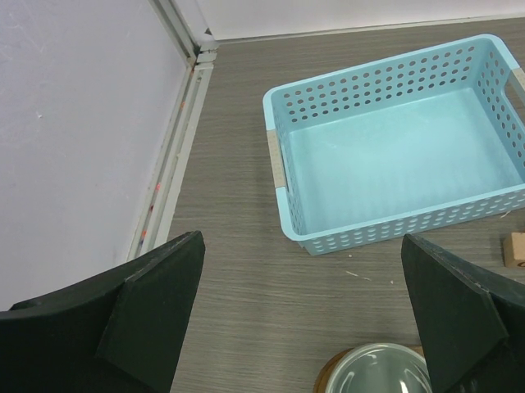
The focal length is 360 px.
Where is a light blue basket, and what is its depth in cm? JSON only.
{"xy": [408, 155], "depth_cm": 46.1}
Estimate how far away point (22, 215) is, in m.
0.366
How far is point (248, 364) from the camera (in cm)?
38.2
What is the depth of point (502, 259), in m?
0.386
